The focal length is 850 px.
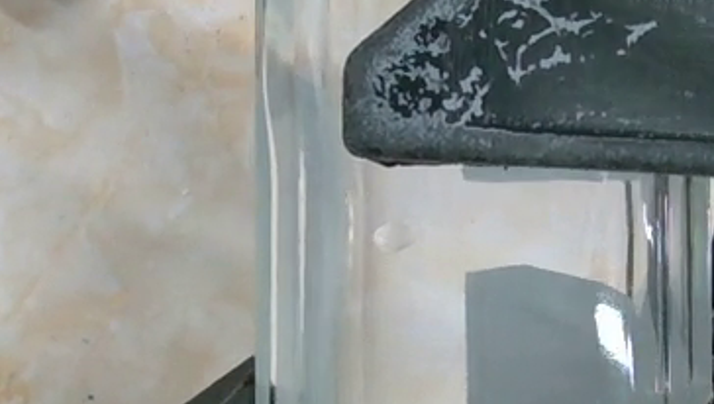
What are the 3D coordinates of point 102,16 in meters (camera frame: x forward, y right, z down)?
(0.302, -0.082, -0.061)

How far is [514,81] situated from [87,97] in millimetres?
216

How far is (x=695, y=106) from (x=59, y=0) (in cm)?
24.9

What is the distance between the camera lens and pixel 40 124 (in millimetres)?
281

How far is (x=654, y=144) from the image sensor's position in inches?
3.75

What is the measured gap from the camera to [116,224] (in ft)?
0.903

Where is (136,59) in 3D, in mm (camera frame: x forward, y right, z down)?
(299, -71, -46)

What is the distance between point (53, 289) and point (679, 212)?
0.190m

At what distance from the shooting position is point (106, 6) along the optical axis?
0.303m

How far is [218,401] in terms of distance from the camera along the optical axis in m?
0.120

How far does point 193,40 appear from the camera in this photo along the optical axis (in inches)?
12.16

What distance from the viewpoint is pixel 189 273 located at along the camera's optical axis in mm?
276

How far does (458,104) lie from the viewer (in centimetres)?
10.0

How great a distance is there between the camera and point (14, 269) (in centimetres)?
26.1

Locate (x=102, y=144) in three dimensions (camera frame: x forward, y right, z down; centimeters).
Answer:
(28.4, -7.9, -1.8)

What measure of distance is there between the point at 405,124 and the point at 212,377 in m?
0.184
